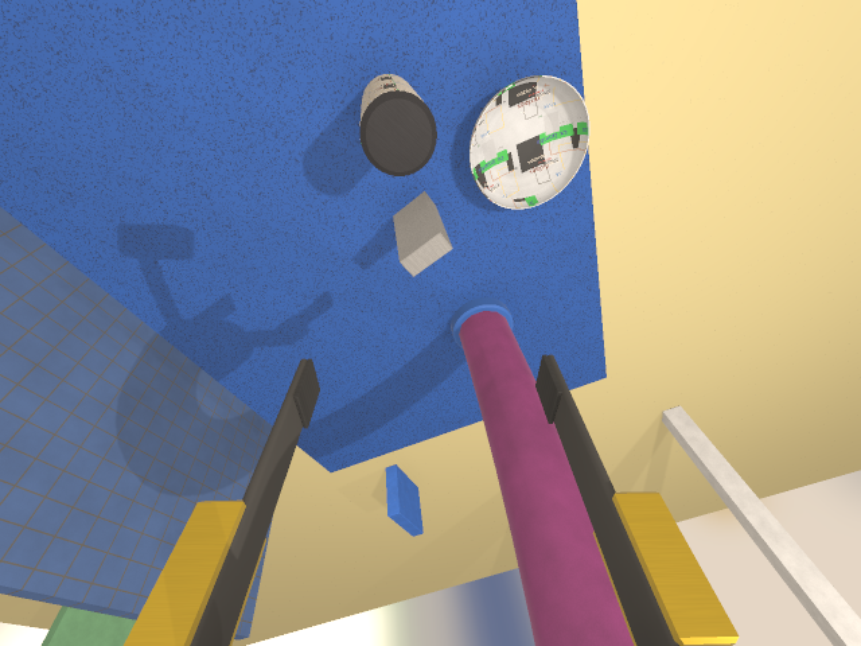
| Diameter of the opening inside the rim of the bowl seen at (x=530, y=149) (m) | 0.120m |
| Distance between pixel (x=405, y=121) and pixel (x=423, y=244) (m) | 0.106m |
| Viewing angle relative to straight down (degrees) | 40 degrees |
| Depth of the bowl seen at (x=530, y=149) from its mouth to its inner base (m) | 0.027m |
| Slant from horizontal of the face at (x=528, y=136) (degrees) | 0 degrees |
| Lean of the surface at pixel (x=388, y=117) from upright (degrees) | 90 degrees |
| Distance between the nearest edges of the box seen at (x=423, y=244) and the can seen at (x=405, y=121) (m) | 0.062m |
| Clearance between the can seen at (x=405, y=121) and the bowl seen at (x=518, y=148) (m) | 0.053m |
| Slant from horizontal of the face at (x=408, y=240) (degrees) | 90 degrees |
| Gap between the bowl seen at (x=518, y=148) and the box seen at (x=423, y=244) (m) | 0.049m |
